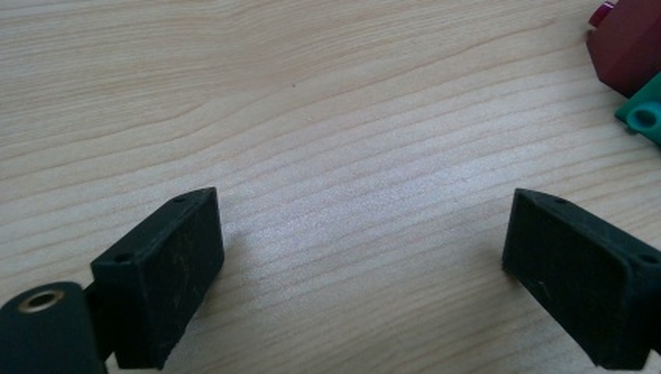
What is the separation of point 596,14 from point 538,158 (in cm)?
7.6

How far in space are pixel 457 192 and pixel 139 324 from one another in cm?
9.5

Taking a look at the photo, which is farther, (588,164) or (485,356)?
(588,164)

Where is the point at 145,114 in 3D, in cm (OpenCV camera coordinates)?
(-6.9, -2.7, 12.6)

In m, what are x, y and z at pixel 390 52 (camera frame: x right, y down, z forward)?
(0.025, -0.057, 0.141)

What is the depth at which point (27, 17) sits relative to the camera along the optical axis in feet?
0.494

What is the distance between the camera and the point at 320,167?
116 mm

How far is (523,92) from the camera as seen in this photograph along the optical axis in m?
0.131

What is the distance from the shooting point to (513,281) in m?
0.098

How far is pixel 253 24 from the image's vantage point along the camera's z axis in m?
0.149

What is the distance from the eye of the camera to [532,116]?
12.6 cm

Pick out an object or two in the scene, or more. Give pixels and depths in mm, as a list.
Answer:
- dark red brick (627,42): 122 mm

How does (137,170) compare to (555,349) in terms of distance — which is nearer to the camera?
(555,349)

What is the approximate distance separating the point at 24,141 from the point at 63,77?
0.103ft

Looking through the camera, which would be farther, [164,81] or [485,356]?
[164,81]

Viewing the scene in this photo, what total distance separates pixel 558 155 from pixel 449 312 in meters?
0.070

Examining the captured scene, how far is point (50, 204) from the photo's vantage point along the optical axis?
0.109 m

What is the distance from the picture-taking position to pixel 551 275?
0.232 feet
